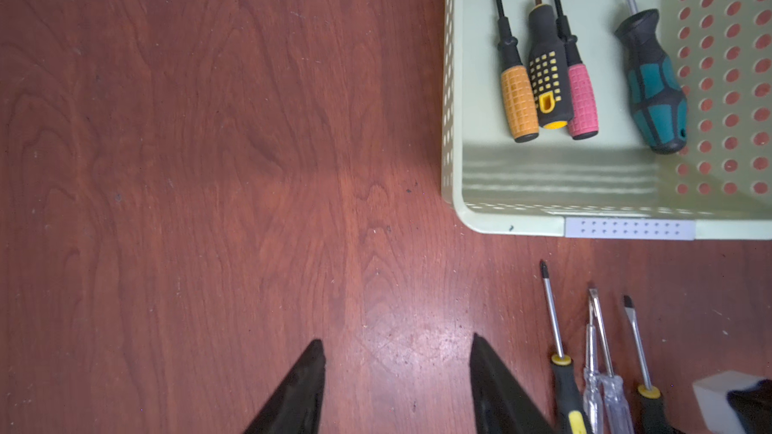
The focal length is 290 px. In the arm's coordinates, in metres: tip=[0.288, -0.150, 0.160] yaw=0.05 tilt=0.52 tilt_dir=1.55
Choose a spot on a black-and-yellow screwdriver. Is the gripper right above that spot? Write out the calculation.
Black-and-yellow screwdriver: at (565, 399)
Going straight down, the gripper lands at: (390, 259)
Error right in the picture ~ 0.141 m
Error up in the picture ~ -0.104 m
Picture right, in the arm's axes = (cos(yaw), sin(yaw)) = (cos(0.05), sin(0.05)) = (0.999, 0.050)
Picture up, in the arm's axes = (-sin(yaw), cos(yaw)) = (-0.050, 0.999)
Move = error right * picture right + error up * picture up = 0.141 * (0.999, 0.050) + (-0.104) * (-0.050, 0.999) = (0.146, -0.097) m
Target = tip + move = (0.288, -0.150) + (0.146, -0.097) = (0.434, -0.247) m
Distance to move = sqrt(0.146**2 + (-0.097)**2) = 0.175 m
Lined up (within 0.02 m)? 0.175 >= 0.02, so no
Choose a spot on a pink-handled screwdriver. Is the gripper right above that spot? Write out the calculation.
Pink-handled screwdriver: at (584, 122)
Going straight down, the gripper lands at: (390, 259)
Error right in the picture ~ 0.156 m
Error up in the picture ~ 0.104 m
Picture right, in the arm's axes = (cos(yaw), sin(yaw)) = (cos(0.05), sin(0.05)) = (0.999, 0.050)
Picture up, in the arm's axes = (-sin(yaw), cos(yaw)) = (-0.050, 0.999)
Move = error right * picture right + error up * picture up = 0.156 * (0.999, 0.050) + 0.104 * (-0.050, 0.999) = (0.151, 0.112) m
Target = tip + move = (0.288, -0.150) + (0.151, 0.112) = (0.439, -0.038) m
Distance to move = sqrt(0.151**2 + 0.112**2) = 0.188 m
Lined up (within 0.02 m)? 0.188 >= 0.02, so no
